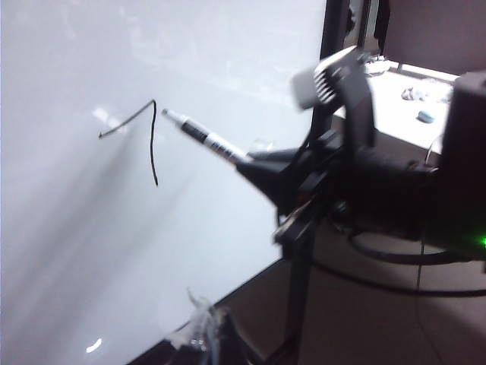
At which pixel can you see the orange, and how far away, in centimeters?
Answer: no orange visible
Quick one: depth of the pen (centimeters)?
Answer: 32.0 cm
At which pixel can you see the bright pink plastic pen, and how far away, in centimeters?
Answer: bright pink plastic pen not visible
